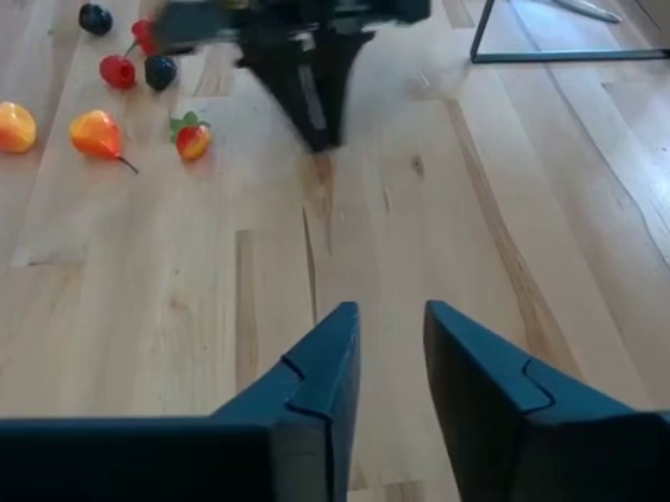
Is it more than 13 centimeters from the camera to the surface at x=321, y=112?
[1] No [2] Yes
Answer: 2
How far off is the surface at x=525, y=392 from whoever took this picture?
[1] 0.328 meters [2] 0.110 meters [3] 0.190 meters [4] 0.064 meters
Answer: 4
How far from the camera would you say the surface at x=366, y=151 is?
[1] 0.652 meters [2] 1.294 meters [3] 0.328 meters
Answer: 3
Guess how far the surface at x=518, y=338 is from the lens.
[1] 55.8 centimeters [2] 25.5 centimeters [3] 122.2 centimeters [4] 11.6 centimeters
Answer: 2
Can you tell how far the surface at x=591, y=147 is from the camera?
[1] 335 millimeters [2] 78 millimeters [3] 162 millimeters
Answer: 1
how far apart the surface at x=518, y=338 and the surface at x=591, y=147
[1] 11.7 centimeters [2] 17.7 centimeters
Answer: 2
